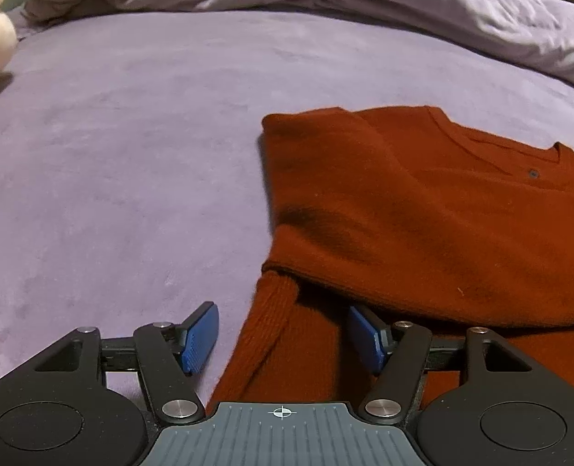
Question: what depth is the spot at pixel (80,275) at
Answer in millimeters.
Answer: 171 mm.

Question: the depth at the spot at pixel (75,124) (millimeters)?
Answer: 282 mm.

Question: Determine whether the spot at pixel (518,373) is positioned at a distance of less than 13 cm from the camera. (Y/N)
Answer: Y.

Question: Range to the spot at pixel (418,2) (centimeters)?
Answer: 54.4 cm.

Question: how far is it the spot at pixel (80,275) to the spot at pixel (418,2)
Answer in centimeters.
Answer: 72.4 cm.

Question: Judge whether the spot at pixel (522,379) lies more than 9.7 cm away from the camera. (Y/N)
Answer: N.

